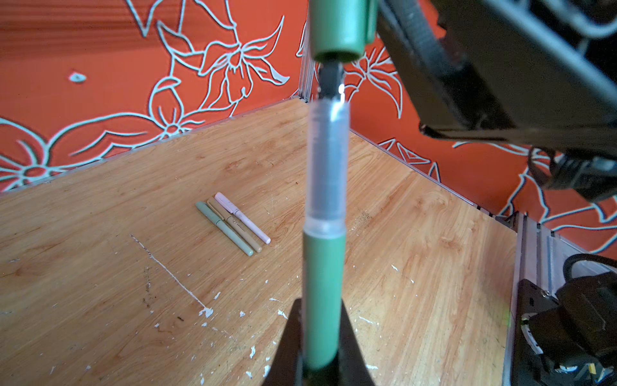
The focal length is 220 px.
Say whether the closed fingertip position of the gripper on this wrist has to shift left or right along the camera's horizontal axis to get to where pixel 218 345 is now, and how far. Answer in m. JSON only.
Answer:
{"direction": "left", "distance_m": 0.117}

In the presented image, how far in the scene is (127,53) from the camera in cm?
39.5

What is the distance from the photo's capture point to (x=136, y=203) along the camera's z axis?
37.5 centimetres

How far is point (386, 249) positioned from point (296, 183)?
0.727 ft

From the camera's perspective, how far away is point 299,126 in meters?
0.63

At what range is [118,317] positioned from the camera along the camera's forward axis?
0.27 m

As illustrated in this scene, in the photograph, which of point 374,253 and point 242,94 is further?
point 242,94

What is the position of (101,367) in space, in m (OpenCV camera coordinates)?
(-0.233, 0.186, 0.236)

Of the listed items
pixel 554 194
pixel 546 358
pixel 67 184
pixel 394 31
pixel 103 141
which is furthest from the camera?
pixel 554 194

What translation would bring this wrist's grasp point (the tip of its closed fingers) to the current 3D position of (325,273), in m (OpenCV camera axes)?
(0.004, -0.030, -0.038)

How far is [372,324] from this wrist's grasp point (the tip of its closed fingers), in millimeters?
272

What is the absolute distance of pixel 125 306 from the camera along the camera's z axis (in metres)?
0.28

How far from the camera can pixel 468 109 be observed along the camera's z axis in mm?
76

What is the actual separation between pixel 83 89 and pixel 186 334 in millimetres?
424

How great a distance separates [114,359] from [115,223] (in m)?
0.19

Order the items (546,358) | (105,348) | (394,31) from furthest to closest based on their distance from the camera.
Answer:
(546,358) > (105,348) > (394,31)

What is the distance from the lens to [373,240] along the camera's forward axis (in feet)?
1.35

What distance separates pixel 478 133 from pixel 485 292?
429 mm

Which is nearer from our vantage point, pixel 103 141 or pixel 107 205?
pixel 107 205

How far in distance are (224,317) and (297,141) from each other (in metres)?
0.41

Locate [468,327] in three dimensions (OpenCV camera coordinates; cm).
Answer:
(23.9, 20.4, 33.3)

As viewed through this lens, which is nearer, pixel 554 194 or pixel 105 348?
pixel 105 348

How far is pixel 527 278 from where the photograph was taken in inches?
16.42

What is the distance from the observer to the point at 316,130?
0.164ft

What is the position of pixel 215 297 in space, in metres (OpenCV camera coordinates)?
(-0.137, 0.146, 0.301)

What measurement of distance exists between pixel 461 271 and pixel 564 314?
0.13m

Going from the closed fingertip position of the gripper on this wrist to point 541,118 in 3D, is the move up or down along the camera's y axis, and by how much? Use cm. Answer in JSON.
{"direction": "up", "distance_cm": 6.7}
